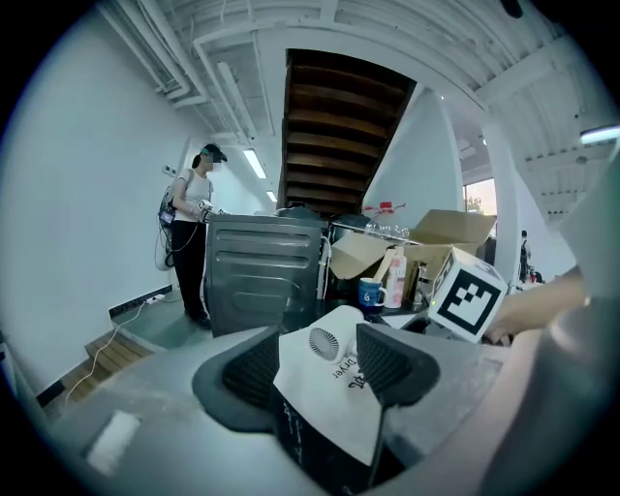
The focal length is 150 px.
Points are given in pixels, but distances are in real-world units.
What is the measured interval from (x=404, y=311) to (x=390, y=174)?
1827 mm

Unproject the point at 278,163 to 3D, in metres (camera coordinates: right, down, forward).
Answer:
(-0.780, -1.957, 2.867)

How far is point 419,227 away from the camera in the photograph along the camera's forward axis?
98.3 centimetres

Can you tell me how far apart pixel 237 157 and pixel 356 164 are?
249.9 centimetres

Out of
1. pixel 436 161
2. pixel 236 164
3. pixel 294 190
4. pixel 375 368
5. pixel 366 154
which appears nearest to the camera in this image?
pixel 375 368

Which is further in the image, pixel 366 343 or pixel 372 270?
pixel 372 270

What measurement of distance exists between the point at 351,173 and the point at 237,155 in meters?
2.429

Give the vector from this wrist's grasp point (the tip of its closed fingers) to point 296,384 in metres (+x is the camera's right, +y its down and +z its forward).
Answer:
(-0.030, 0.120, 0.042)

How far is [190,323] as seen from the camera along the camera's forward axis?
3.120 ft

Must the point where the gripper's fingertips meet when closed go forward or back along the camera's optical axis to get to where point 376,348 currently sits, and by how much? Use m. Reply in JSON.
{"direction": "back", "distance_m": 0.039}

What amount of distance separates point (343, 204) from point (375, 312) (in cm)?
218.4

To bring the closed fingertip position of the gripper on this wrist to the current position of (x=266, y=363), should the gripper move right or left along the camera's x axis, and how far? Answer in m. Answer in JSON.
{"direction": "left", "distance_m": 0.036}

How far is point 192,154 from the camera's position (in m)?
1.449

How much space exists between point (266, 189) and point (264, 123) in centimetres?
235.9

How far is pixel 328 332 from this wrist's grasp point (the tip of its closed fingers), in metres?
0.115

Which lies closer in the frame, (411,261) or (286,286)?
(411,261)

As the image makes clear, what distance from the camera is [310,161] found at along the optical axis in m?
1.687

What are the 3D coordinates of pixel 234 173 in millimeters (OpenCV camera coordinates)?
(-1761, -1747, 2789)

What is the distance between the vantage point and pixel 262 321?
607 mm

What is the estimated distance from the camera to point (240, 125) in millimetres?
1527

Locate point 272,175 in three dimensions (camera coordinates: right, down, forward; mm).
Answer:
(-1079, -1999, 3481)

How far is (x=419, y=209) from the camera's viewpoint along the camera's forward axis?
45.29 inches

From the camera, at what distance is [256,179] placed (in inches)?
138.94

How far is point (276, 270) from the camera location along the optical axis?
0.601 meters

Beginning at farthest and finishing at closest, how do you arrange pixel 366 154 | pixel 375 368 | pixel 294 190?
pixel 294 190, pixel 366 154, pixel 375 368

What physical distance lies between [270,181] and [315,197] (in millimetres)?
2288
